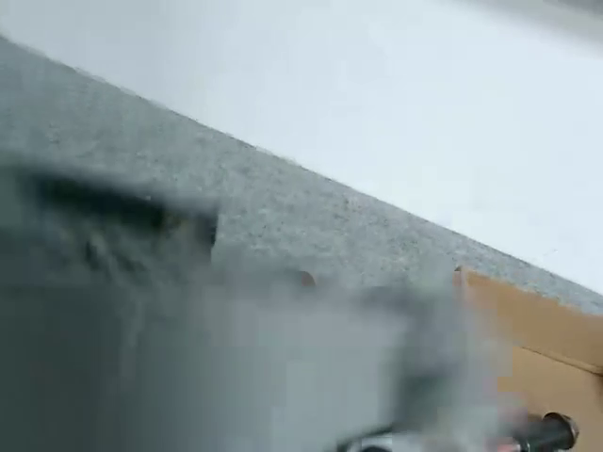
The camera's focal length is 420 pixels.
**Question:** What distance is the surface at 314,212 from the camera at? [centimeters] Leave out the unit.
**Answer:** 40.7

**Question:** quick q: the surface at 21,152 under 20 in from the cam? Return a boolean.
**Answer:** True

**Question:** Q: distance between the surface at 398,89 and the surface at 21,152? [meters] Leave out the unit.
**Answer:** 0.342

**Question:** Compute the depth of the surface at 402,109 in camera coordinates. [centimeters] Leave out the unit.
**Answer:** 42.2

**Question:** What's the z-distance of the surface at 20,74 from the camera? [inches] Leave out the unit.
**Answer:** 19.1

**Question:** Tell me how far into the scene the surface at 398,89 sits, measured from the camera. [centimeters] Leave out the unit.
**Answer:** 41.5

